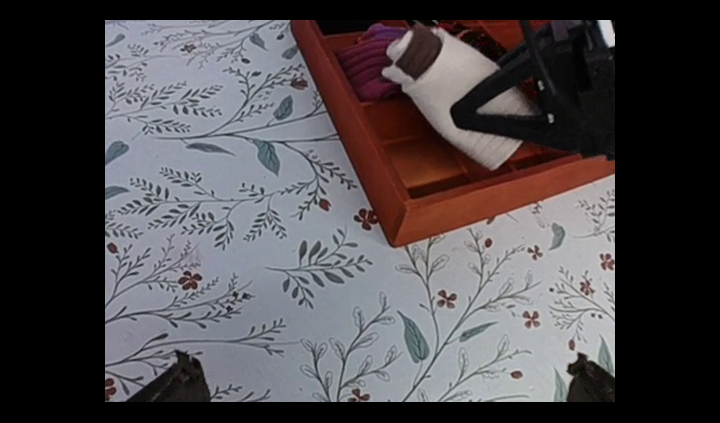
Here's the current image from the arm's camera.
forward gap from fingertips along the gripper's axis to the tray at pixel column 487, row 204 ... 195mm
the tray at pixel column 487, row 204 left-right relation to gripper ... right
